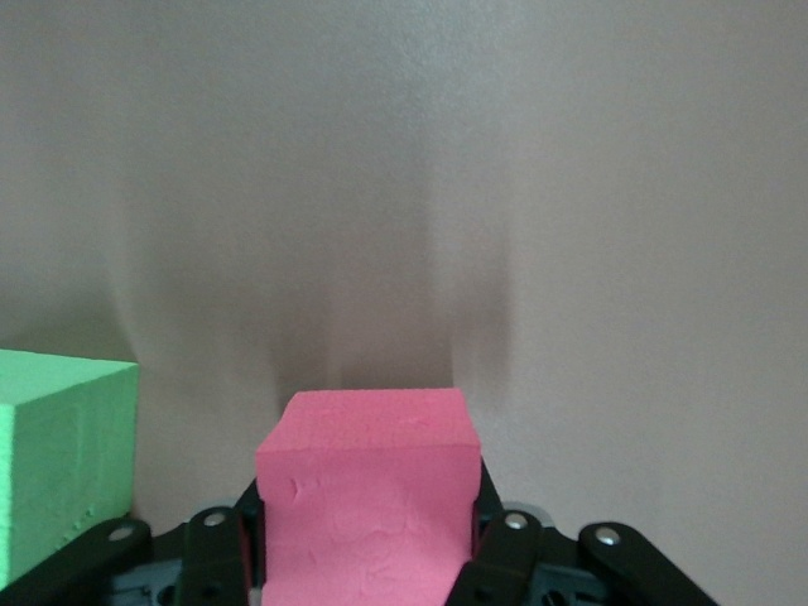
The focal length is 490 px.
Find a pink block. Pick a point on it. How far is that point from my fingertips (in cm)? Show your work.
Where the fingertips would meet: at (377, 493), depth: about 16.4 cm
Pink block: at (369, 474), depth: about 12.3 cm
Ahead = object depth - fingertip depth = 12.3 - 16.4 = -4.1 cm
Right of the fingertips: about 0.1 cm
Down from the fingertips: about -2.1 cm
Distance = sqrt(ahead^2 + right^2 + down^2) = sqrt((-4.1)^2 + 0.1^2 + (-2.1)^2) = 4.6 cm
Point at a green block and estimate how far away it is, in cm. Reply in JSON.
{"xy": [66, 407], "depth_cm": 15.2}
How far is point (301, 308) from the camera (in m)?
0.187
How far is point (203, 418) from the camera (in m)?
0.190
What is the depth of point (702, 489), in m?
0.196
